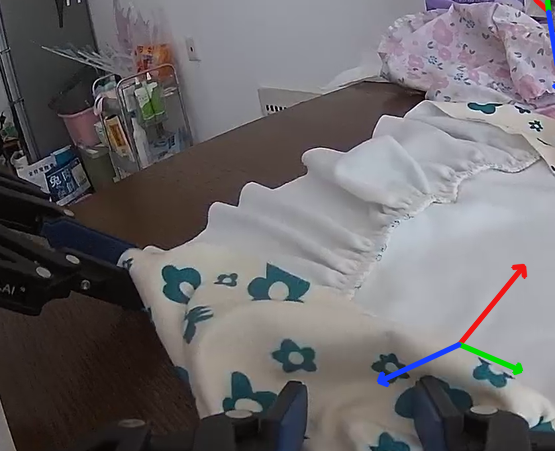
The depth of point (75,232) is 0.26 m.
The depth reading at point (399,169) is 0.29 m.
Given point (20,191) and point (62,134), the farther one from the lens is point (62,134).
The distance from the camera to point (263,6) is 1.28 m.
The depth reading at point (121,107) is 1.77 m.
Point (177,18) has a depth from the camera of 1.71 m.
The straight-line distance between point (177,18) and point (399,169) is 1.67 m.
